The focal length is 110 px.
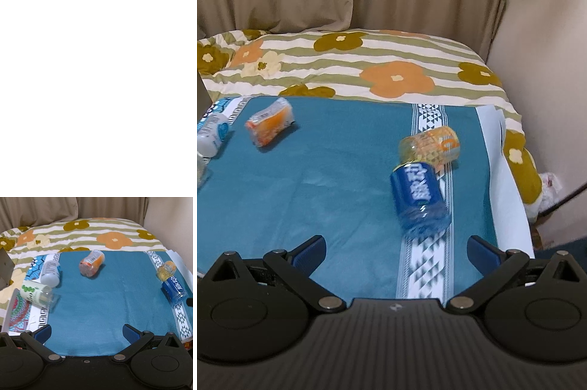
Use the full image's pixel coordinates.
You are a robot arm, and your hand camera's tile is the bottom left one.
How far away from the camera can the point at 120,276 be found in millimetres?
365

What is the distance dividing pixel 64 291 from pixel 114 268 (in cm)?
19.2

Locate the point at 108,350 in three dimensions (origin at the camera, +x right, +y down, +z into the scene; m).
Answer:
(0.030, 0.135, 0.237)

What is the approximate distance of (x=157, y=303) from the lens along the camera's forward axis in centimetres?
31.1

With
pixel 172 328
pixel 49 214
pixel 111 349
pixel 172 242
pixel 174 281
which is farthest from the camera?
pixel 49 214

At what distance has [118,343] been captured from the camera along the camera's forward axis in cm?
24.8

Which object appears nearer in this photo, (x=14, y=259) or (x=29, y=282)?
(x=29, y=282)

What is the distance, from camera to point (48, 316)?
0.925 feet

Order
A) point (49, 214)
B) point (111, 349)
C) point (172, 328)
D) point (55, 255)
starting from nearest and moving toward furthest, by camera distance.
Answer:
1. point (111, 349)
2. point (172, 328)
3. point (55, 255)
4. point (49, 214)

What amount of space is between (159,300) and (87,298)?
0.23 m

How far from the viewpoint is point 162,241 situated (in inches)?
37.88

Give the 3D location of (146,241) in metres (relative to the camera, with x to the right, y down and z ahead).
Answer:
(0.439, -0.456, 0.822)

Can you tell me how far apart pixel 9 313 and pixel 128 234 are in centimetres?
104.8

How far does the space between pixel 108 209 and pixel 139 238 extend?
0.68 metres

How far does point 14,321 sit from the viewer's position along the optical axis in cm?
25.4

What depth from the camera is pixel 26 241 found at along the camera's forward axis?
34.42 inches

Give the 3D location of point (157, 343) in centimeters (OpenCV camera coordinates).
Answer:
(5.9, 4.6, 8.5)

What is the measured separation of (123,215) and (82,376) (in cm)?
164.3

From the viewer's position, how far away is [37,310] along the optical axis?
0.29 metres

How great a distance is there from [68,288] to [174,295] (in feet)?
1.09

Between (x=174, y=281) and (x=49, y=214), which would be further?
(x=49, y=214)

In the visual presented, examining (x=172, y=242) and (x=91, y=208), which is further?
(x=91, y=208)

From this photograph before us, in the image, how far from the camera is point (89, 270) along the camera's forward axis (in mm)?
327
